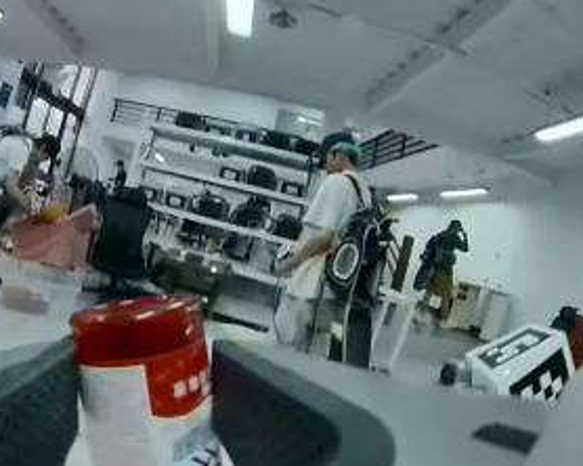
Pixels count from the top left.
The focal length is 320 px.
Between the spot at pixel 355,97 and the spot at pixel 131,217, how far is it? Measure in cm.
300.8 cm

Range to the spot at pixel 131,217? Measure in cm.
Roughly 277.8 cm.

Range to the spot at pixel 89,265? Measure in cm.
Depth: 254.6 cm.

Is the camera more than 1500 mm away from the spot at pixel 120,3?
yes

